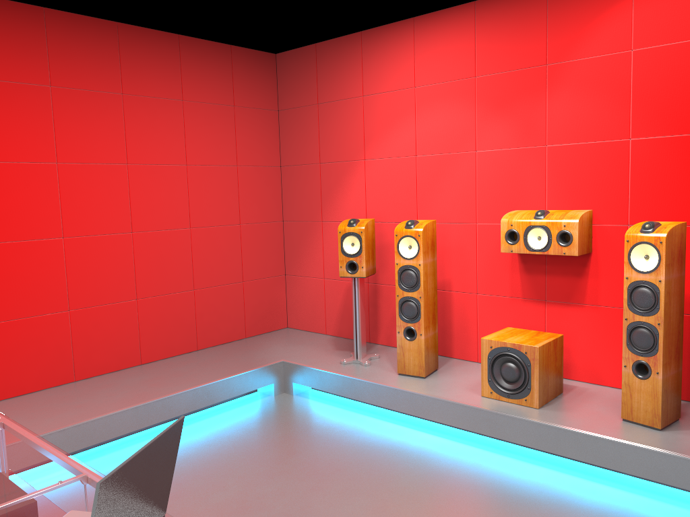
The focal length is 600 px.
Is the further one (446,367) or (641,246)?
(446,367)

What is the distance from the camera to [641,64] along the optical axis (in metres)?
3.38

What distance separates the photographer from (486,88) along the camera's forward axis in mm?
4026

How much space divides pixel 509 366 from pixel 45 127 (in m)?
3.29

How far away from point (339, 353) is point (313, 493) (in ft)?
5.68

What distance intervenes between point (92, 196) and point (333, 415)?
2251mm

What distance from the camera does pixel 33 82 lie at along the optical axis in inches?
151

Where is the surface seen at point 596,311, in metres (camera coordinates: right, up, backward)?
(1.55, -0.33, -3.69)

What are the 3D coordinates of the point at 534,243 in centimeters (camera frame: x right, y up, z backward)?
(117, 9, -368)

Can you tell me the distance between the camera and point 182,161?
468 cm

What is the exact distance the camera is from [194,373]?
424 cm

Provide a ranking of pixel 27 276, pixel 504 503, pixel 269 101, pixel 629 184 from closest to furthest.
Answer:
1. pixel 504 503
2. pixel 629 184
3. pixel 27 276
4. pixel 269 101

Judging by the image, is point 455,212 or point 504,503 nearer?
point 504,503

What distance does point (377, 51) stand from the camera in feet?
15.1

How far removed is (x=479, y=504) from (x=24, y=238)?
316cm

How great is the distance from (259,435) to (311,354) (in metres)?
1.03

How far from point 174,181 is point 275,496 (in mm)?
2631

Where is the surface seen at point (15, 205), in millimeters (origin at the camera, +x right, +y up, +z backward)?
(-2094, 336, -3801)

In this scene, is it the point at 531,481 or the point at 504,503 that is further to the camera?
the point at 531,481

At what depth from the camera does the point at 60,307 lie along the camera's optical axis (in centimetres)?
404

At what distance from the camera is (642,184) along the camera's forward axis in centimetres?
344

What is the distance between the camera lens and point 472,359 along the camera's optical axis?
4316 mm

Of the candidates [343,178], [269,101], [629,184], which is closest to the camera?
[629,184]
